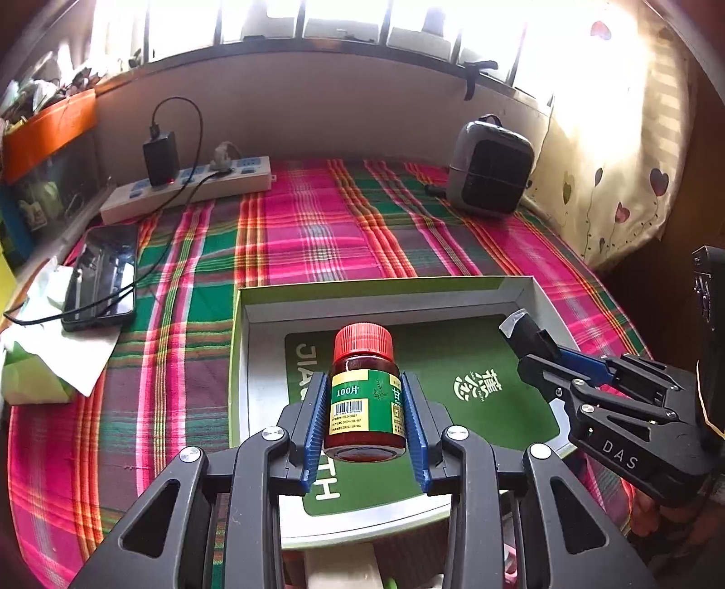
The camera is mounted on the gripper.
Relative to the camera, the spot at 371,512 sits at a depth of 12 centimetres.
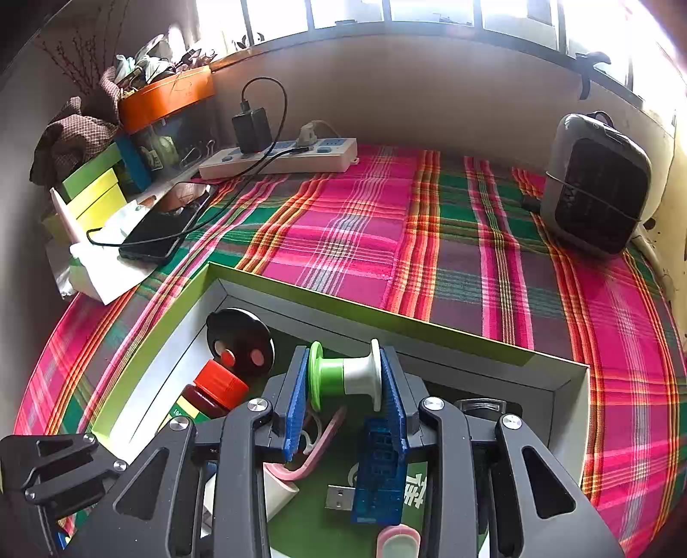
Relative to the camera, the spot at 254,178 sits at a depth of 34 centimetres.
